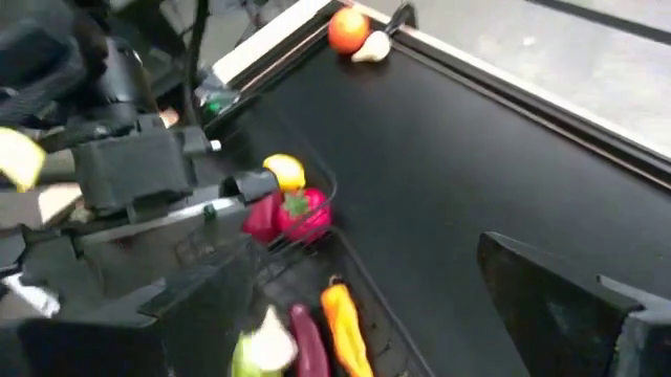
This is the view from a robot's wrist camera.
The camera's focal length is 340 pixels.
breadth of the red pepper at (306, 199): 2.7 in
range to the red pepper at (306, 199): 17.3 in
